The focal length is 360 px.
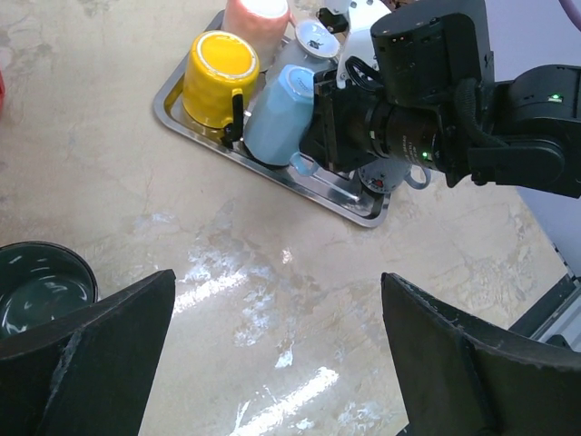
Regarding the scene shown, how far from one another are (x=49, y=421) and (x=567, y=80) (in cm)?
30.5

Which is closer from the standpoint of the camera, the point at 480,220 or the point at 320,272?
the point at 320,272

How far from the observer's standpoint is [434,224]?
1.824ft

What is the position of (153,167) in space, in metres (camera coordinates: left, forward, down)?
(0.169, 0.419, -0.063)

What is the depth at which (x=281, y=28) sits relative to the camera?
479 mm

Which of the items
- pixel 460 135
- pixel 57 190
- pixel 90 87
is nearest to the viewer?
pixel 460 135

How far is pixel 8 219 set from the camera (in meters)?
0.34

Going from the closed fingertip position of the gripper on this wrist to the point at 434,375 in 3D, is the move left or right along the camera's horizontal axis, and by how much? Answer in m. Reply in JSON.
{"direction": "right", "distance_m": 0.044}

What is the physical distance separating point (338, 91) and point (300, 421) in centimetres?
33.8

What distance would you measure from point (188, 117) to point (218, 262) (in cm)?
19.5

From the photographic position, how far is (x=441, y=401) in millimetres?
88

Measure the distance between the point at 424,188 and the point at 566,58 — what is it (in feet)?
1.12

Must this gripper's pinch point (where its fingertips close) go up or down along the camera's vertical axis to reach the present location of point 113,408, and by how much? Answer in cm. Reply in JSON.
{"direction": "down", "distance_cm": 2.8}

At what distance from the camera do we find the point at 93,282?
274 millimetres

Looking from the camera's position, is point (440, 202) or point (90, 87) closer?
point (90, 87)

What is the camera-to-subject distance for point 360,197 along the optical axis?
51.8 cm

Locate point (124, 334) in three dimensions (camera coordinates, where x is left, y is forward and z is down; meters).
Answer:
(0.051, 0.104, 0.034)

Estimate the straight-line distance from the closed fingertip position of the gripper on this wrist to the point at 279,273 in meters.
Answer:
0.28

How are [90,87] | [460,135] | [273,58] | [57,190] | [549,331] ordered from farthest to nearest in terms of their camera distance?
1. [549,331]
2. [273,58]
3. [90,87]
4. [57,190]
5. [460,135]

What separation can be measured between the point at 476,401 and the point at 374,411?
39.0cm

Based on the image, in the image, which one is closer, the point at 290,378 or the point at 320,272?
the point at 290,378

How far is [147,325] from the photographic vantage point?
0.393ft

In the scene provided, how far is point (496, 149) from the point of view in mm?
228

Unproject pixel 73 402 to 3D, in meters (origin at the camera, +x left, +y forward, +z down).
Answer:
(0.051, 0.080, 0.042)

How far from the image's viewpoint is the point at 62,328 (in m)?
0.09

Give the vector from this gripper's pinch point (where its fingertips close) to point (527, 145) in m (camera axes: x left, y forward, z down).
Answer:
(-0.152, 0.069, -0.071)

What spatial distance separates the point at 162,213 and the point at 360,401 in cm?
31.5
